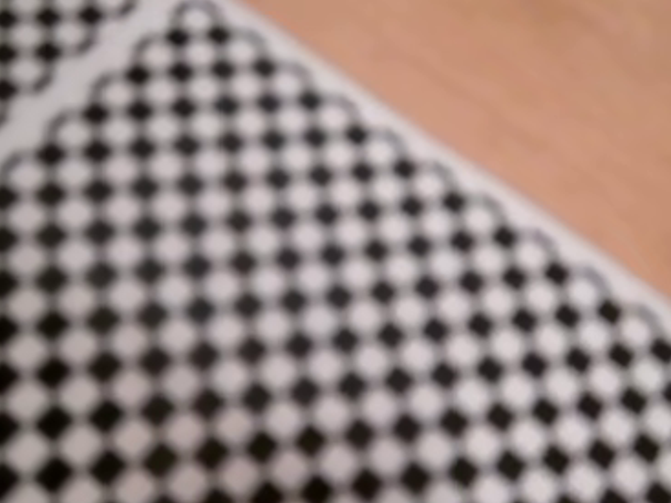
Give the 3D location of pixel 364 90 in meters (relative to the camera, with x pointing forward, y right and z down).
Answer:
(0.148, 0.007, -0.038)

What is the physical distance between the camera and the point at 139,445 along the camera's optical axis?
0.405ft

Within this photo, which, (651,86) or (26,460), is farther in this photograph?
(651,86)

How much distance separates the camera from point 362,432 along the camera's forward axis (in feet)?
0.419

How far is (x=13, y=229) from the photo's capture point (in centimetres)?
13.3

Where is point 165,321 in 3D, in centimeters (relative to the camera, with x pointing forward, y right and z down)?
(13.0, -3.5, 1.4)

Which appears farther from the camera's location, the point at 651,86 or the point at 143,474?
the point at 651,86

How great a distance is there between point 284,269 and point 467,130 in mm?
54

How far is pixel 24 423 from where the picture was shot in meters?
0.123

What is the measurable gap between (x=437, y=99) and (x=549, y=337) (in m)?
0.060

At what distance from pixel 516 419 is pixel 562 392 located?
1.2 centimetres

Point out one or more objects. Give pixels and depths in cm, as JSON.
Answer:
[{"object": "checkerboard mat", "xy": [121, 269], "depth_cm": 13.2}]

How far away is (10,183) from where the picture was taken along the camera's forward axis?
135 millimetres

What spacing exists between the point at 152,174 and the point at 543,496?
4.16 inches

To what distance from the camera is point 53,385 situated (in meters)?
0.125

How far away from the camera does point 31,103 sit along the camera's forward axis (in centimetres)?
14.0

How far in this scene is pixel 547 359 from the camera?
0.443 ft
